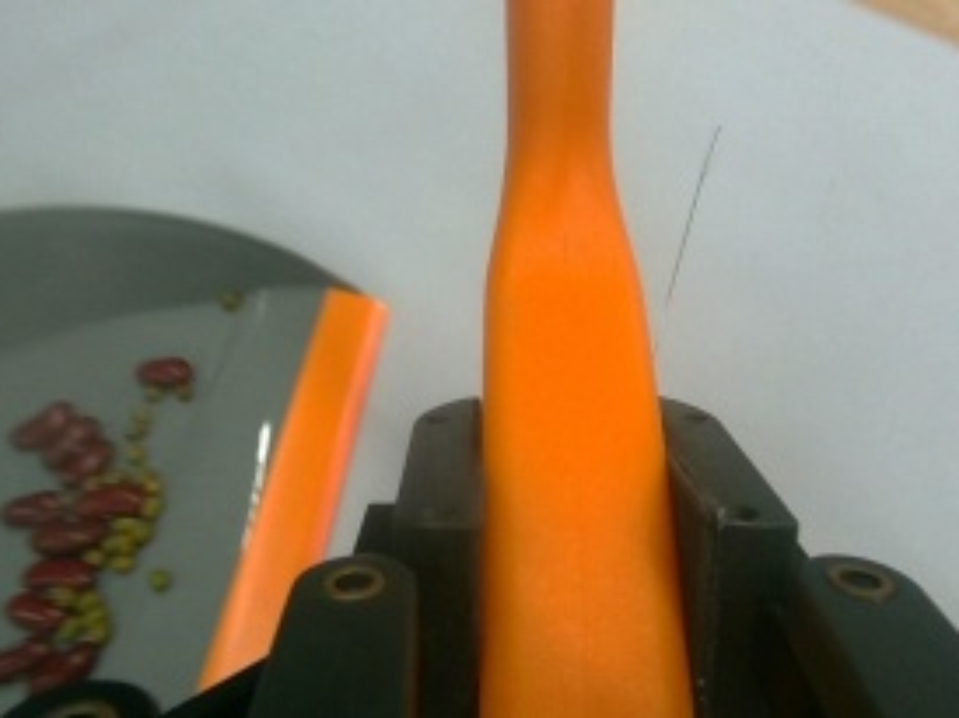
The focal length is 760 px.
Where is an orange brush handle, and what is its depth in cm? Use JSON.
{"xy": [582, 705], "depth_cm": 7.6}
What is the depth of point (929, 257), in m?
0.218
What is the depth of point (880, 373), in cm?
19.8
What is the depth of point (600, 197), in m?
0.116
